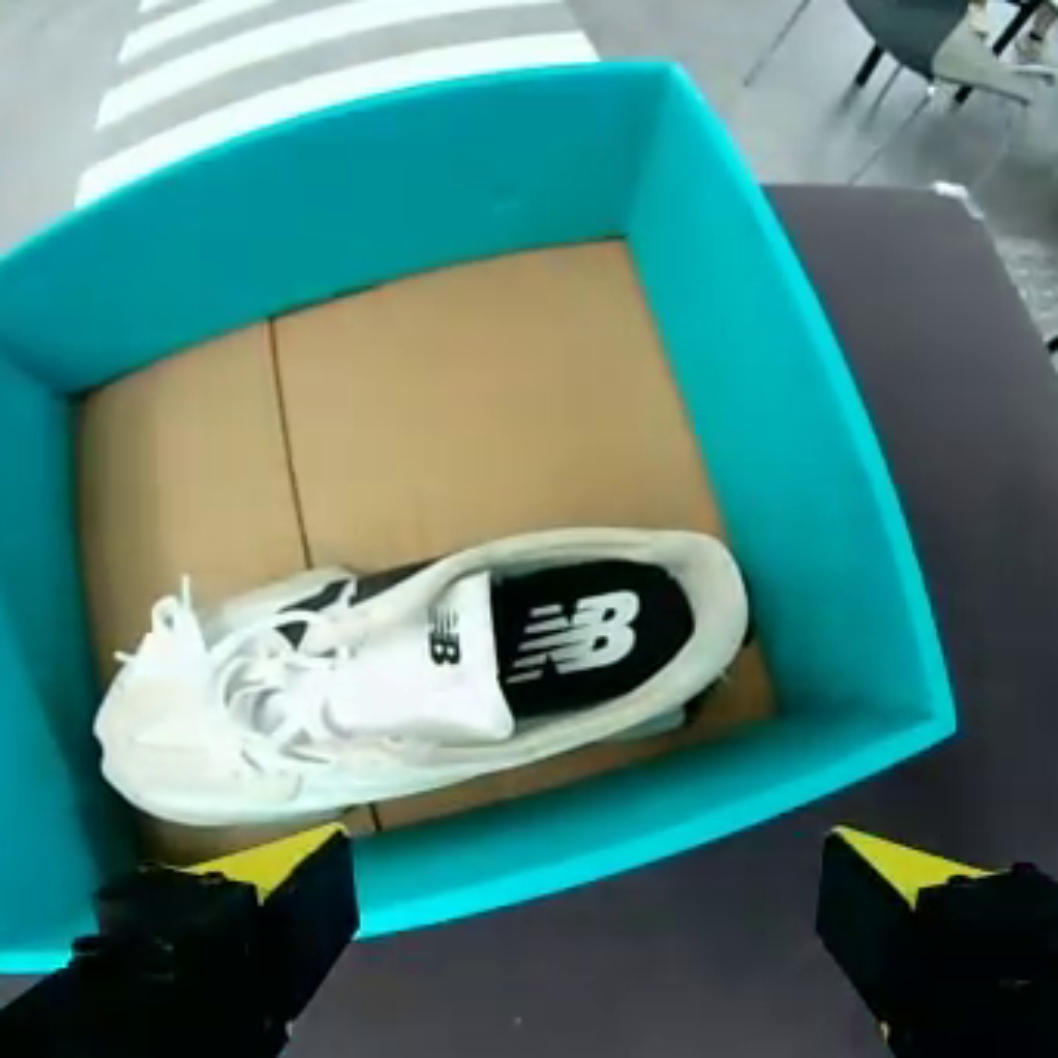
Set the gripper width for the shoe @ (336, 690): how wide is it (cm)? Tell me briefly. 7 centimetres
